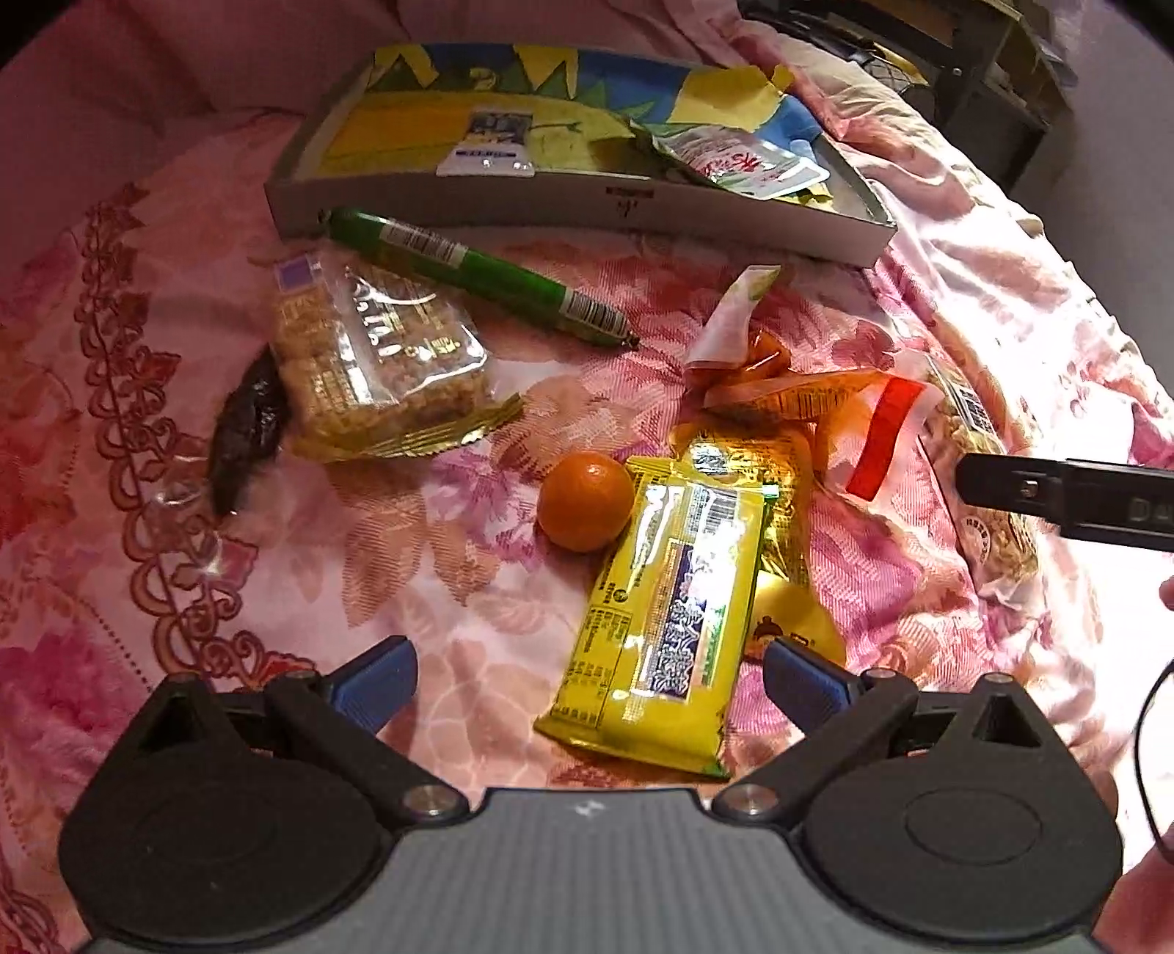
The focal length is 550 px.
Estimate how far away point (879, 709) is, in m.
0.08
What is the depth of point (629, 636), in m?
0.16
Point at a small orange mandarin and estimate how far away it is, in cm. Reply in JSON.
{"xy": [588, 494], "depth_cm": 17.2}
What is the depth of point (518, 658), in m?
0.16
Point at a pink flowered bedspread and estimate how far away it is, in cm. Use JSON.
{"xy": [283, 584], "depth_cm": 15.8}
